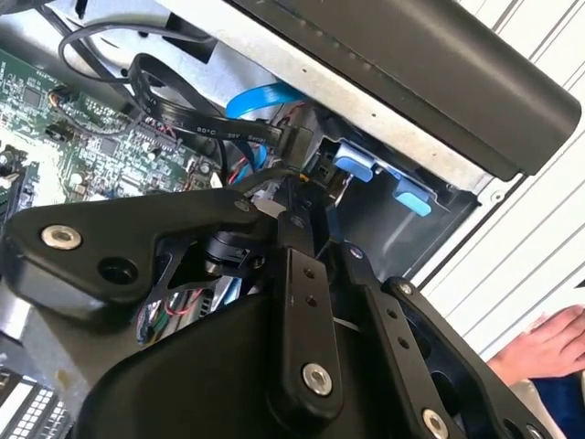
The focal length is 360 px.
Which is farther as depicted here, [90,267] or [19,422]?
[19,422]

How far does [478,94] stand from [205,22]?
0.093 m

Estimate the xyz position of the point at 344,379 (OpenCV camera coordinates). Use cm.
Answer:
(1.1, 3.5, 7.7)

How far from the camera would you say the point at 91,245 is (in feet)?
0.232

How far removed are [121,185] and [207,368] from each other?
0.880ft

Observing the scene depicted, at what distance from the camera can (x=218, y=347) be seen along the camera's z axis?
0.232 feet

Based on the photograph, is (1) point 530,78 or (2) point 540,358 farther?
(2) point 540,358

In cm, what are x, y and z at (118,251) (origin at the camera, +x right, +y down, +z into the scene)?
(-3.5, 0.7, 7.3)

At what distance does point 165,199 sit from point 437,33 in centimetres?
9.8

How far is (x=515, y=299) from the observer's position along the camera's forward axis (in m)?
0.396

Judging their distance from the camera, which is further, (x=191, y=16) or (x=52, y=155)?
(x=52, y=155)

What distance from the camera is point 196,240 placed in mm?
105

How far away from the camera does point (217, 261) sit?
10.8cm

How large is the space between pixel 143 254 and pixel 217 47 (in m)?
0.136

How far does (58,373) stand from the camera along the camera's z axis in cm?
6.3

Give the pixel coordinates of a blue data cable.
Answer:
[264, 98]

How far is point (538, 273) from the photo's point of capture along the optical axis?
37.8 centimetres

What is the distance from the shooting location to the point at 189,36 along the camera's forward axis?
17.0cm
